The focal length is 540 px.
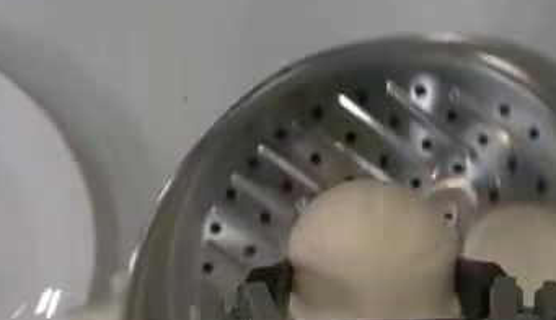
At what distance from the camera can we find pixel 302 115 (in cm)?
31.1

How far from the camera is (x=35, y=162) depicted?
0.464 m

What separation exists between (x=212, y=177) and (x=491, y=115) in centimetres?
16.7

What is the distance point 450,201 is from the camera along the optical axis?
316 mm

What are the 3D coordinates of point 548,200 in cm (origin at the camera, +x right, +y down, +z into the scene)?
(16.7, 2.5, 31.4)

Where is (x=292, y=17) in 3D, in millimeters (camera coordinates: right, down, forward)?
(13, -119, 452)

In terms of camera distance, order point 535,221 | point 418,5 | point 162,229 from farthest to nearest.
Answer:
point 418,5 → point 535,221 → point 162,229

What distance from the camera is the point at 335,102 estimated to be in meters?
0.309

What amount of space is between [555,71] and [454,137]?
0.087 m

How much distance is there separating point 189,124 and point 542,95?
28.9 centimetres

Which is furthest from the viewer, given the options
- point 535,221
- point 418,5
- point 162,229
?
point 418,5

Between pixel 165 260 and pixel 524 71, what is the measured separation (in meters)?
0.207

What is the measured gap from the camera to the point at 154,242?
10.12 inches

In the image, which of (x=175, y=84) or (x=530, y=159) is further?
(x=175, y=84)

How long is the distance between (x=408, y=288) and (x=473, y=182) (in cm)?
12.0

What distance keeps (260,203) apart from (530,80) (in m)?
0.164

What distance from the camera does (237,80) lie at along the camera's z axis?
462 millimetres

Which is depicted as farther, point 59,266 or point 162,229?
point 59,266

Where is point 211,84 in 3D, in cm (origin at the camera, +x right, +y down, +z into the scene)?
(-5.4, -6.3, 46.3)

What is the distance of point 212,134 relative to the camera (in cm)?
24.3

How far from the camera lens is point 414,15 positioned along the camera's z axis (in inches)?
17.65

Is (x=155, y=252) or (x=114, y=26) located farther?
(x=114, y=26)

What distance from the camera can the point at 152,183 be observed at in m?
0.478
